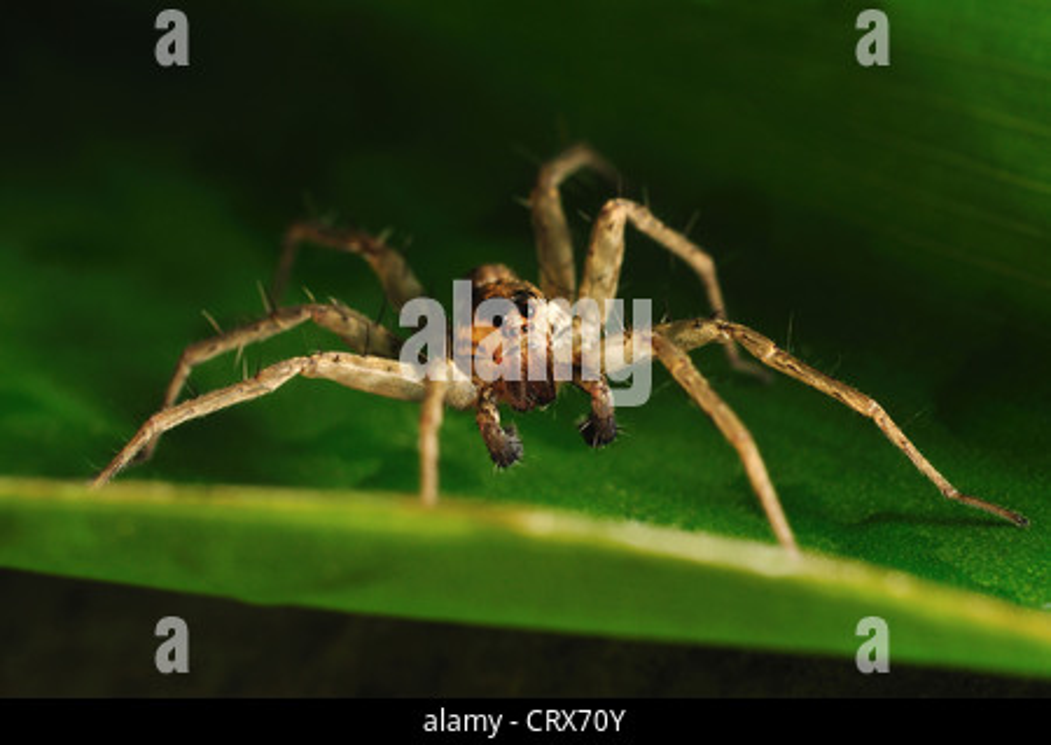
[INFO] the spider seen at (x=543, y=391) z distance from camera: 5.3 cm.
